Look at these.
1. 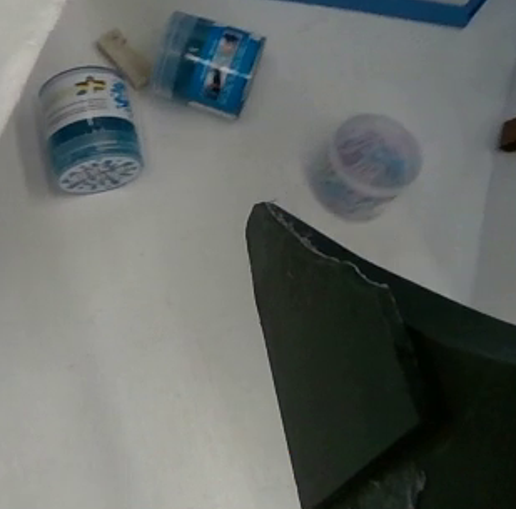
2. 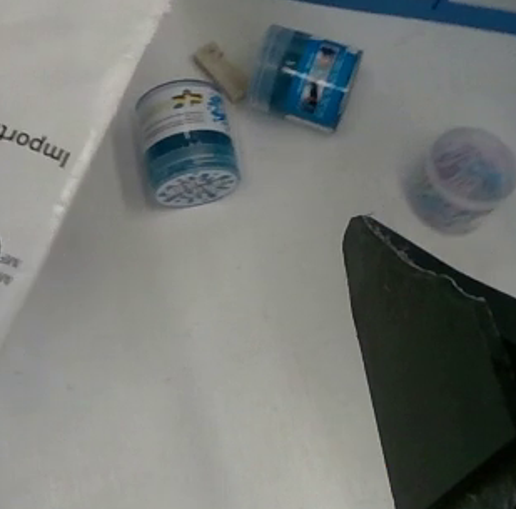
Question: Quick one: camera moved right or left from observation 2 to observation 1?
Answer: right

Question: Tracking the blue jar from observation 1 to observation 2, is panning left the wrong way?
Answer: yes

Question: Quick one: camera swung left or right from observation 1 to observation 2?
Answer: left

